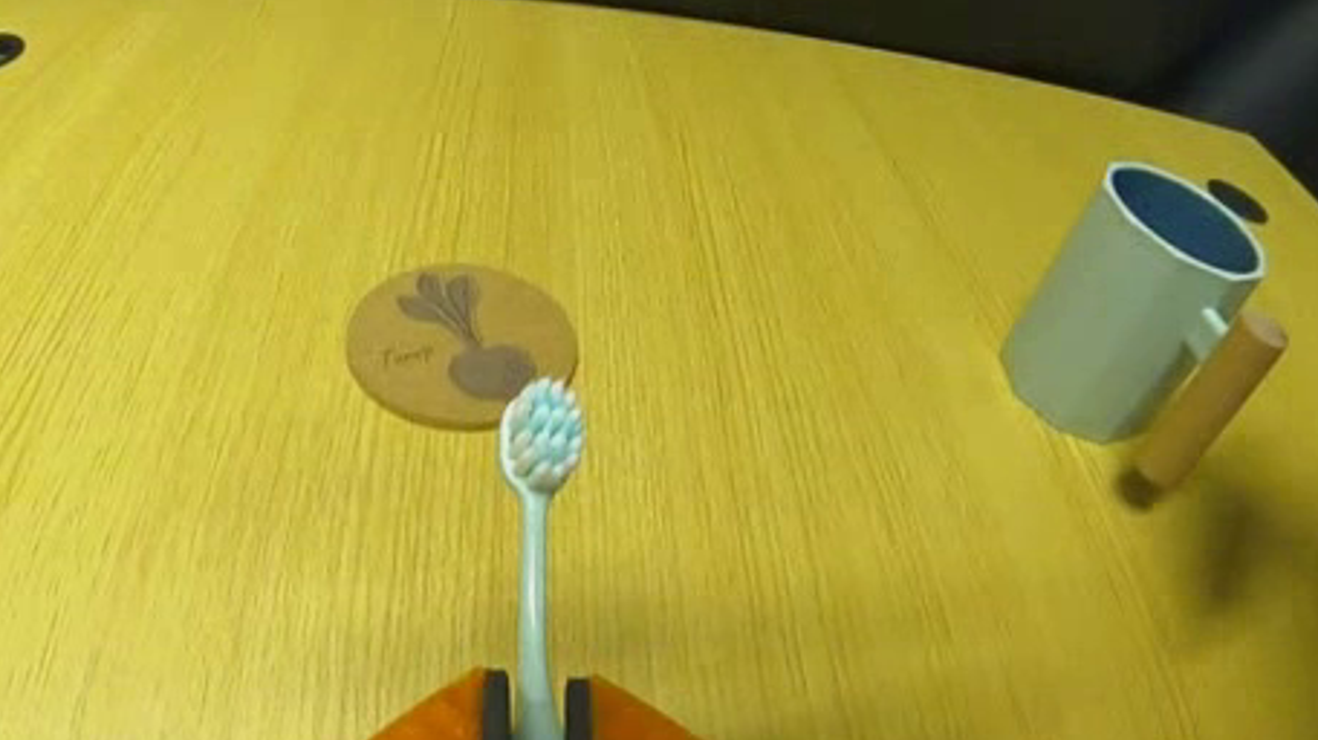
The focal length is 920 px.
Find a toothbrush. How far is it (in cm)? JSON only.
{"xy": [544, 435], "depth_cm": 16.8}
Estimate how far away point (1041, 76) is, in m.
0.62
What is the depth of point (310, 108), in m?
0.43
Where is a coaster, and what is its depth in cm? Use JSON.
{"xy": [455, 333], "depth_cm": 32.0}
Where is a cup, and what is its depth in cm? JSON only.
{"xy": [1163, 261], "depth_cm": 26.0}
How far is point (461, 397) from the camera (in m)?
0.29
